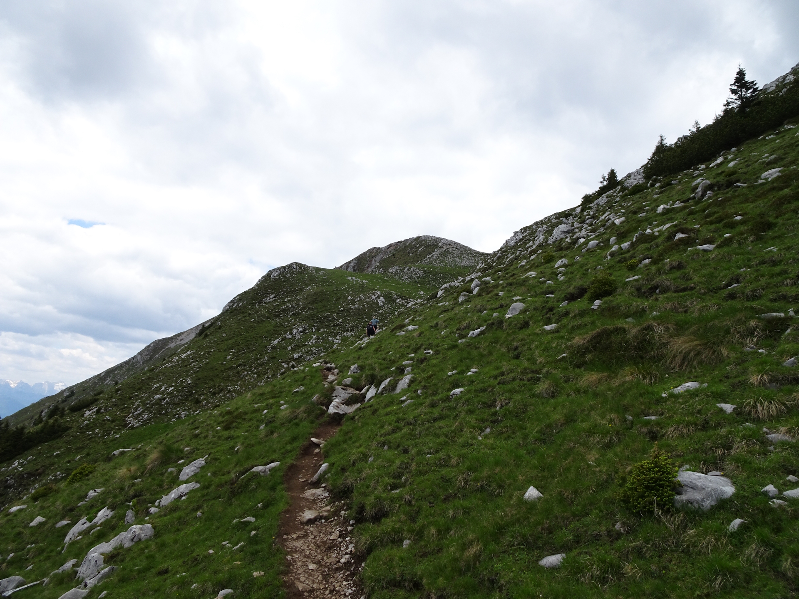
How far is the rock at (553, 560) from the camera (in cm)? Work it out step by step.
Endpoints: (538, 562), (565, 557)
True span ≈ 19.9 cm
Apparent span = √((565 − 538)² + (562 − 557)²) = 27 px
Focal length ≈ 550 px
Depth = focal length × true span ÷ apparent span = 550 × 19.9 ÷ 27 = 405.4 cm
